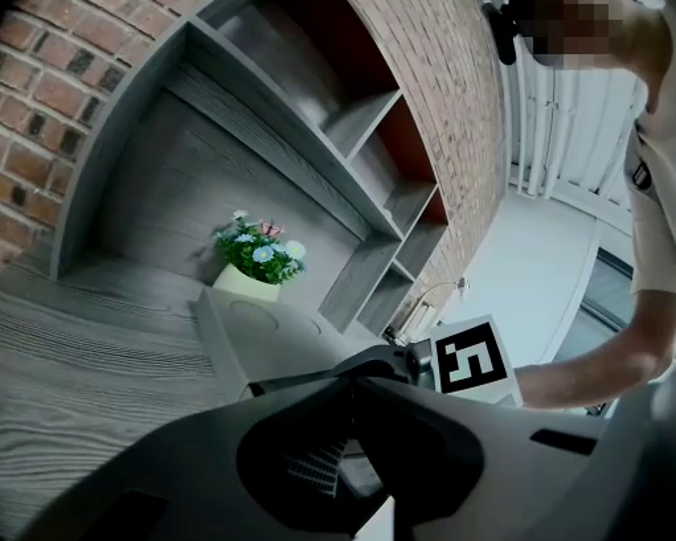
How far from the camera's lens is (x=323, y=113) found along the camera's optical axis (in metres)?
0.383

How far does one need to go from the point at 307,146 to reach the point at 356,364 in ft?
1.169

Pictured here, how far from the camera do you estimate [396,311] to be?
2.490 ft

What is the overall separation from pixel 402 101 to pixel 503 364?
481 mm

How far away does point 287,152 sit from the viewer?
0.363 m

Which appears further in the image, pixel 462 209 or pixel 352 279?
pixel 462 209

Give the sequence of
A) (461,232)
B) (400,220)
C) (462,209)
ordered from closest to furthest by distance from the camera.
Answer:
1. (400,220)
2. (462,209)
3. (461,232)

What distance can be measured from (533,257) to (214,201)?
7.892 feet

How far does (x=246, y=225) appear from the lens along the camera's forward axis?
33.7 centimetres

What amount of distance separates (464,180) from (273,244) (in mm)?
1140

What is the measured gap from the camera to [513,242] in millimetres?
1608

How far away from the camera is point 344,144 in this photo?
34.1cm

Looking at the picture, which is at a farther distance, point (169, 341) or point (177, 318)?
point (177, 318)

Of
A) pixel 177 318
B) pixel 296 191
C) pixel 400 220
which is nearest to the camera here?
pixel 177 318

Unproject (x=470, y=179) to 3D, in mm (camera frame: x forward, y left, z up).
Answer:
(1014, -787, 566)

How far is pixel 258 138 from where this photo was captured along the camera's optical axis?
0.319 metres

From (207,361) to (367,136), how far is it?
42.6 cm

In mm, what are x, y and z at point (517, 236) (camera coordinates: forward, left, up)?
(1598, -1829, 384)

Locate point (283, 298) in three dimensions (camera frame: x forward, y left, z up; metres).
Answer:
(0.549, 0.152, -0.077)

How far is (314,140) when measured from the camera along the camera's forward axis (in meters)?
0.291

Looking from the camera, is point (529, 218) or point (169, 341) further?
point (529, 218)

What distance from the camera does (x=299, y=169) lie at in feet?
1.301

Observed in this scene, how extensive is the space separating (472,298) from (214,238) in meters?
2.091
